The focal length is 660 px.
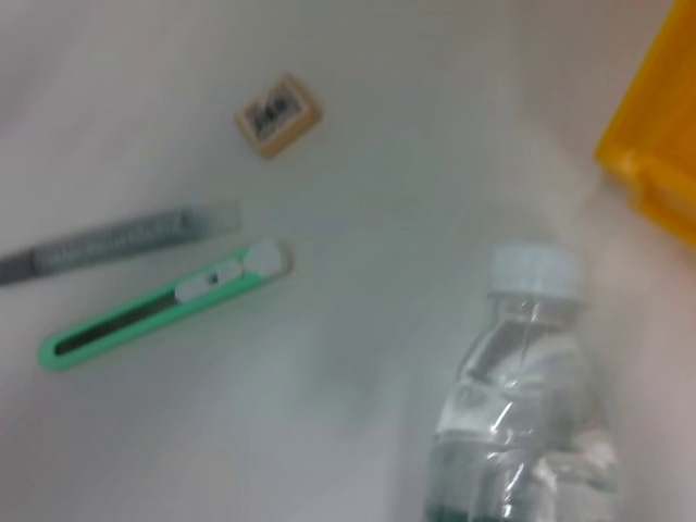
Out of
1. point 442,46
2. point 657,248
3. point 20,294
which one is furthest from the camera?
point 20,294

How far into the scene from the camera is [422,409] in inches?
9.98

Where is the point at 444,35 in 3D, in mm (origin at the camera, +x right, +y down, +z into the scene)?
(36, -93, 271)

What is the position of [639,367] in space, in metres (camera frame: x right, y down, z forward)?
(0.101, 0.037, 0.235)

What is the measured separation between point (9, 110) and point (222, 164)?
0.397ft

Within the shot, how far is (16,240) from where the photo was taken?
1.032 feet

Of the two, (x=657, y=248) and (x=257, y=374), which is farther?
(x=257, y=374)

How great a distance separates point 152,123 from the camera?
0.30 meters

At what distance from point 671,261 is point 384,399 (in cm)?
11.7

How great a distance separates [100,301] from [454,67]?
0.18 m

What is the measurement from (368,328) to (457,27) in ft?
0.42

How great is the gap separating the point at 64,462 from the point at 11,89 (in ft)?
0.60

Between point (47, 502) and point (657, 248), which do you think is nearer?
point (657, 248)

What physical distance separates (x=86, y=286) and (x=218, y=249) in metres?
0.07

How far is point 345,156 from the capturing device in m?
0.28

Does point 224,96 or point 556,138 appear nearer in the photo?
point 556,138

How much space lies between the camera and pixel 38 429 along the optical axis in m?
0.30

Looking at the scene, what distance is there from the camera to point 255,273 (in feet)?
0.90

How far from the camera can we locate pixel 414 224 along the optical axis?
0.865 ft

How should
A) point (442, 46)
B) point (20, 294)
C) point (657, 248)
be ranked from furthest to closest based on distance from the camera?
point (20, 294)
point (442, 46)
point (657, 248)

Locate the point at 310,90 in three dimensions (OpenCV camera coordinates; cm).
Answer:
(-1.9, -7.4, 28.4)

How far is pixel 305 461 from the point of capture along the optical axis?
264 mm

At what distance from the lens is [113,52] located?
314mm
